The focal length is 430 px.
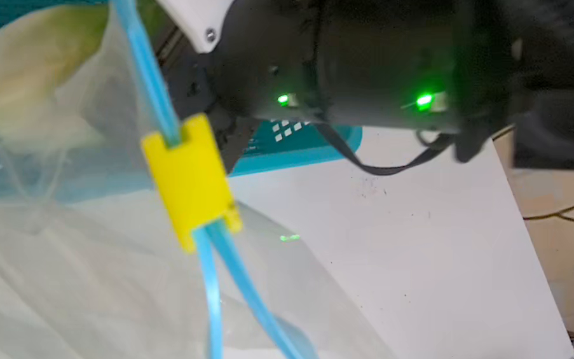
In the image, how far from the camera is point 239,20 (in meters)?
0.183

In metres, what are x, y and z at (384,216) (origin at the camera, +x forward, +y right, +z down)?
(0.557, 0.114, 0.045)

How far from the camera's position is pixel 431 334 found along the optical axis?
21.42 inches

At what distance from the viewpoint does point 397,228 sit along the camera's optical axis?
1.850 feet

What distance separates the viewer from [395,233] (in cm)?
55.9

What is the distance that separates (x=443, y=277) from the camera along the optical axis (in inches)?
23.05

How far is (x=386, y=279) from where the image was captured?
0.528 meters

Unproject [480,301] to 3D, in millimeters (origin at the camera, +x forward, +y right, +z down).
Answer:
(612, 245, 152)

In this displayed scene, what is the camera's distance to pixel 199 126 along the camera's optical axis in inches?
3.35

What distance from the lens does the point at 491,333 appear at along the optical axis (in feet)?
1.989

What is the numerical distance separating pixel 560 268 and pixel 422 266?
333mm

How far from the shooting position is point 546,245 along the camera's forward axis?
782 mm

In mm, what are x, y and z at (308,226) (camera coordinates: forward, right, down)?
(485, 19, 50)
